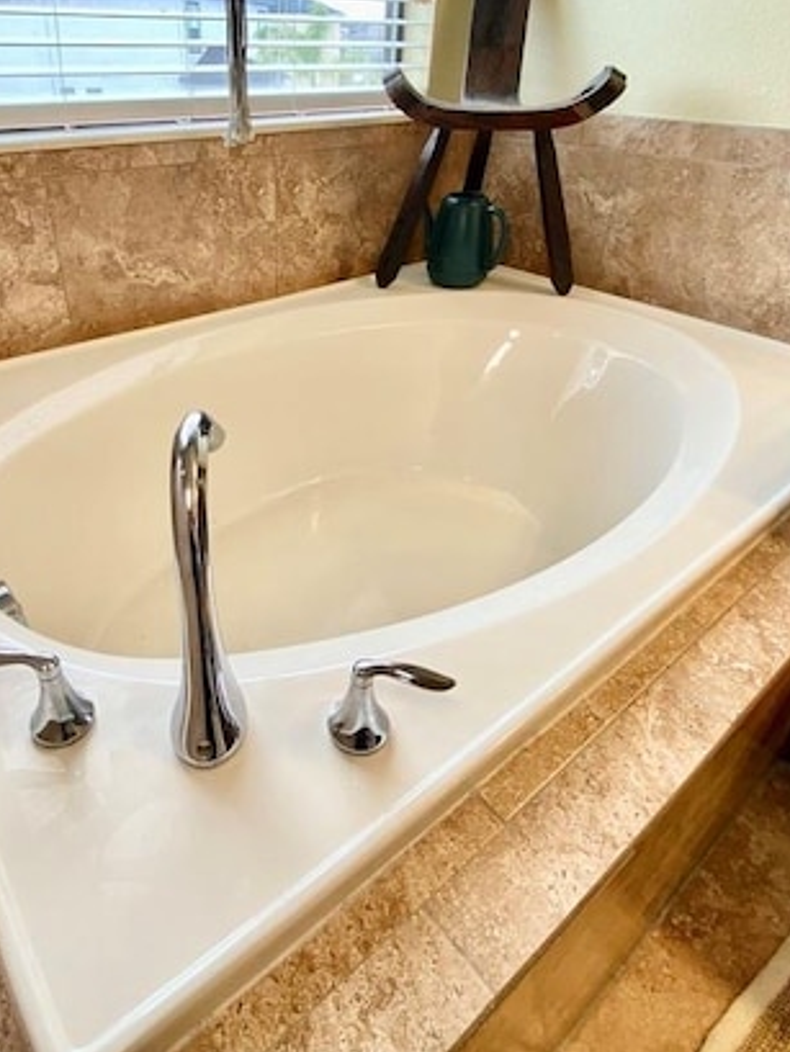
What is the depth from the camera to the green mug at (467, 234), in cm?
150.4
